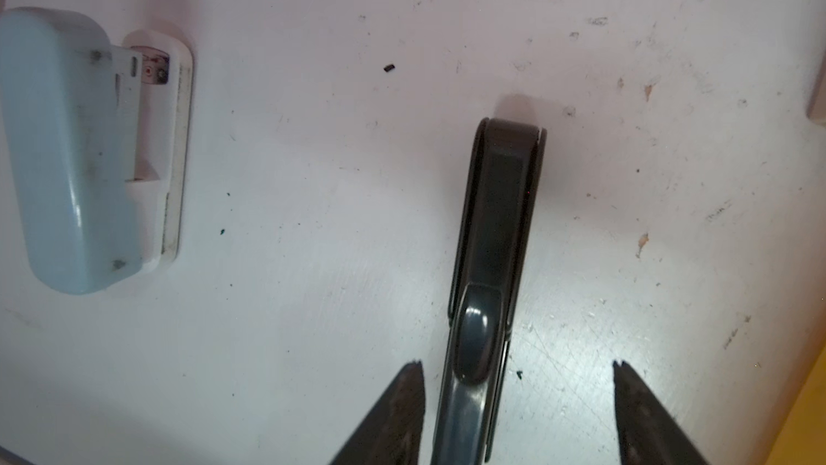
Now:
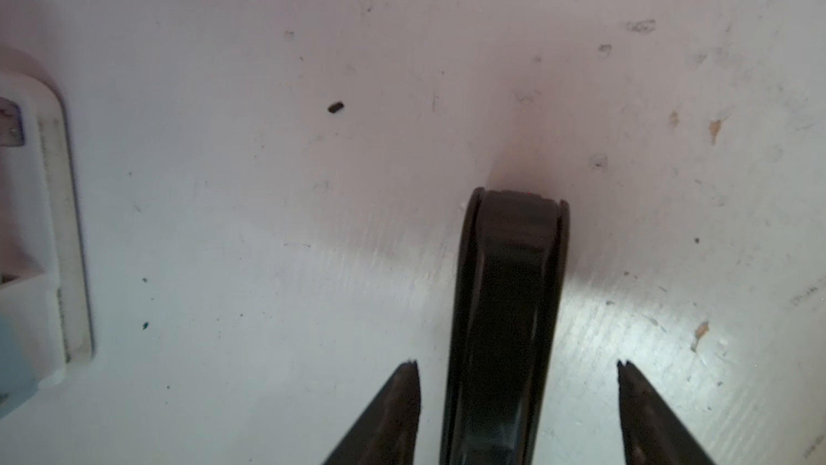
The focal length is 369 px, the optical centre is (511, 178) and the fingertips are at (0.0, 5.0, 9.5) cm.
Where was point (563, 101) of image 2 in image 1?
[546, 69]
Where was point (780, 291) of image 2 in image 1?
[698, 210]
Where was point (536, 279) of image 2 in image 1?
[521, 169]
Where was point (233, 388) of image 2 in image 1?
[283, 285]
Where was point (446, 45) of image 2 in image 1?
[469, 29]
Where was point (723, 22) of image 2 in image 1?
[651, 21]
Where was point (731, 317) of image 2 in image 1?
[664, 231]
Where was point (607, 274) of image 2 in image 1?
[574, 195]
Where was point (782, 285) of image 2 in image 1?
[699, 206]
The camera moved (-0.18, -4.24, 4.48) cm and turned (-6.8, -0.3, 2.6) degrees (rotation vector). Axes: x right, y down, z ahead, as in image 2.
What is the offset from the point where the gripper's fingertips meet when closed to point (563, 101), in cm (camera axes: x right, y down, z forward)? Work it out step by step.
Match in image 1: (546, 69)
Lens distortion: small
With the camera's turn undone = (546, 69) rotated by (6.8, 0.3, -2.6) degrees = (543, 18)
Parallax in y = 18 − 101 = -83 px
Pixels from centre = 18 − 178 = -160 px
Depth = (focal length × move down − pixels from centre × move ahead) / parallax = (369 × (-4.24) − (-160) × 4.48) / (-83) = (-1564.56 − (-716.8)) / (-83) = -847.76 / (-83) = 10.2 cm
Right of the camera = (x − centre x) × depth / focal length = (563 − 511) × 10.2 / 369 = 1.4 cm
Down from the camera = (y − centre y) × depth / focal length = (101 − 178) × 10.2 / 369 = -2.1 cm
From the fingertips = (right, down, depth) − fingertips = (1.4, -2.1, 10.2) − (0.0, 5.0, 9.5) = (1.4, -7.1, 0.7) cm
Between the fingers? no
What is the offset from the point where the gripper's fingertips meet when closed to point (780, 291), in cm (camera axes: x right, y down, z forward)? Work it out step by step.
Match in image 1: (698, 210)
Lens distortion: small
With the camera's turn undone = (698, 210) rotated by (6.8, 0.3, -2.6) degrees = (700, 158)
Parallax in y = 158 − 291 = -133 px
Pixels from centre = 158 − 178 = -20 px
Depth = (focal length × move down − pixels from centre × move ahead) / parallax = (369 × (-4.24) − (-20) × 4.48) / (-133) = (-1564.56 − (-89.6)) / (-133) = -1474.96 / (-133) = 11.1 cm
Right of the camera ≈ 8.1 cm
Down from the camera ≈ 3.2 cm
From the fingertips = (right, down, depth) − fingertips = (8.1, 3.2, 11.1) − (0.0, 5.0, 9.5) = (8.1, -1.8, 1.6) cm
Between the fingers? no
